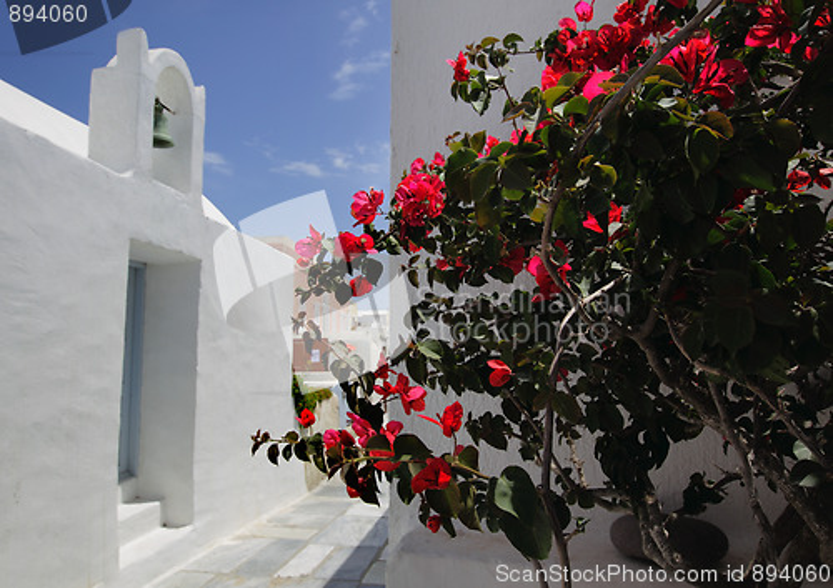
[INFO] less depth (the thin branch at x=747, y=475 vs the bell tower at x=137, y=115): The thin branch
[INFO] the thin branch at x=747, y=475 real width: 0.1 feet
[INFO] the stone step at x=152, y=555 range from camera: 15.9 feet
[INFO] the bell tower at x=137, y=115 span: 4.2 feet
